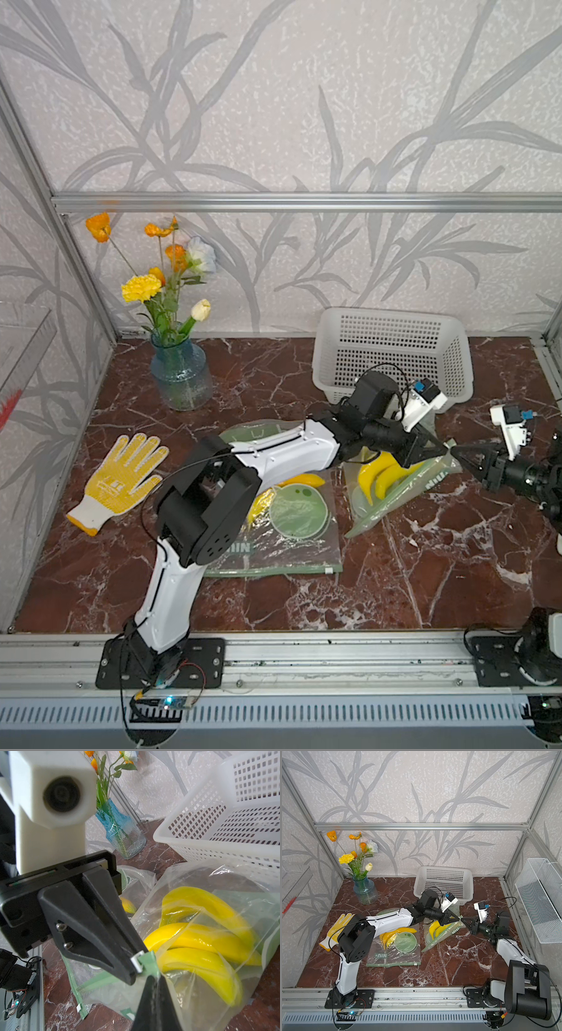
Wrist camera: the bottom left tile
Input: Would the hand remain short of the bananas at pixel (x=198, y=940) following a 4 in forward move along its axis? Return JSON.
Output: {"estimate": false}
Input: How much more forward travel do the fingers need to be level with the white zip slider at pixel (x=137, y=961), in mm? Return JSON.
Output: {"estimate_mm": 7}
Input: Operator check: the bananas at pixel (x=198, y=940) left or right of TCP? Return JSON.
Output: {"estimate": "right"}
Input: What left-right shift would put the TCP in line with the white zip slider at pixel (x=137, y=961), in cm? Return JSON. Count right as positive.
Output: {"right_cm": -1.1}
